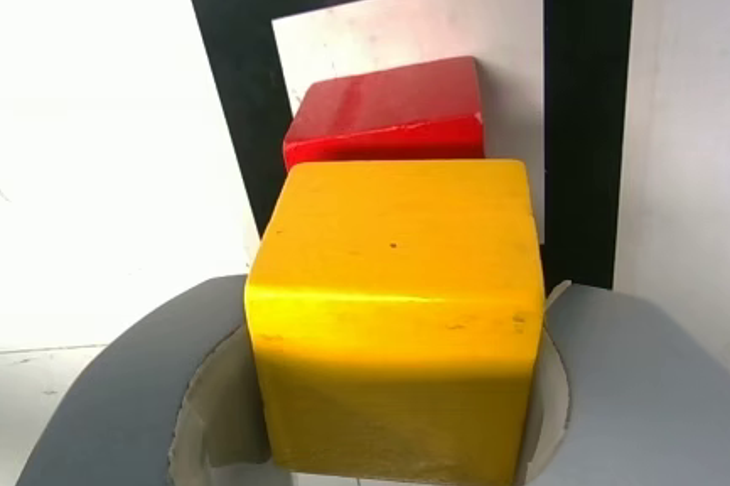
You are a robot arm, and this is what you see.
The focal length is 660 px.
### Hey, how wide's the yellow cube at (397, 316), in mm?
Something like 41 mm.

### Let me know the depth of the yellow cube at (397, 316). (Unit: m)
Its depth is about 0.090 m.

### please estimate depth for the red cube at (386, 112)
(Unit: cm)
The red cube at (386, 112) sits about 13.5 cm away.

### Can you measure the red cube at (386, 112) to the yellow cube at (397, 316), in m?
Roughly 0.063 m.

